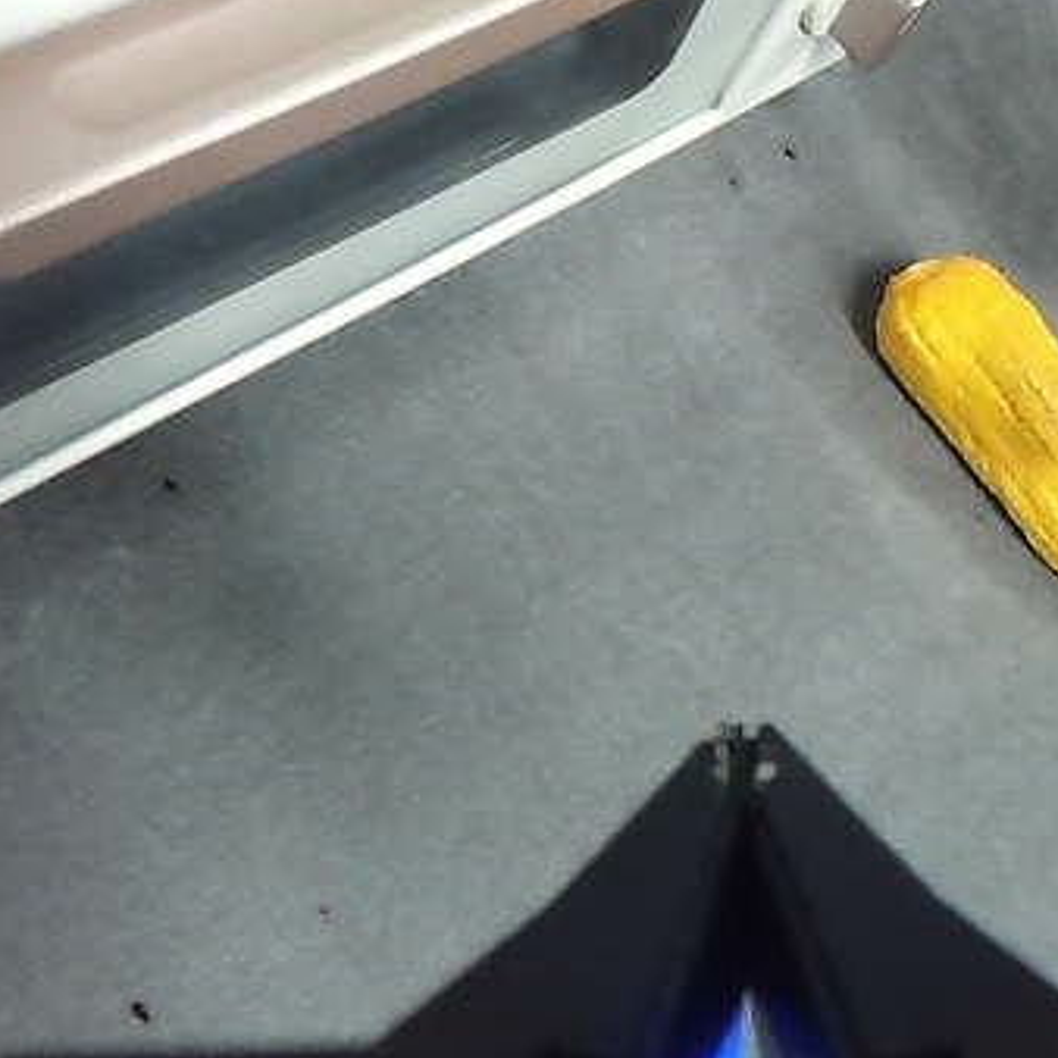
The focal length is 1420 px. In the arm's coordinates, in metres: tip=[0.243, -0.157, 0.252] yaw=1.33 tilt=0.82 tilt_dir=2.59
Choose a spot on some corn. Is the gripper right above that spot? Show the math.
Corn: pixel (965, 342)
Going straight down, the gripper lands at: (425, 1007)
Gap right in the picture ≈ 0.136 m
Gap up in the picture ≈ 0.184 m
Picture right, in the arm's axes = (cos(yaw), sin(yaw)) = (cos(1.33), sin(1.33)) = (0.238, 0.971)
Picture up, in the arm's axes = (-sin(yaw), cos(yaw)) = (-0.971, 0.238)
Move = gap right × picture right + gap up × picture up = 0.136 × (0.238, 0.971) + 0.184 × (-0.971, 0.238) = (-0.146, 0.176) m
Goal = tip + move = (0.243, -0.157) + (-0.146, 0.176) = (0.097, 0.019) m
Length of the move = √((-0.146)² + 0.176²) = 0.229 m
Lined up (within 0.02 m)? 0.229 ≥ 0.02, so no
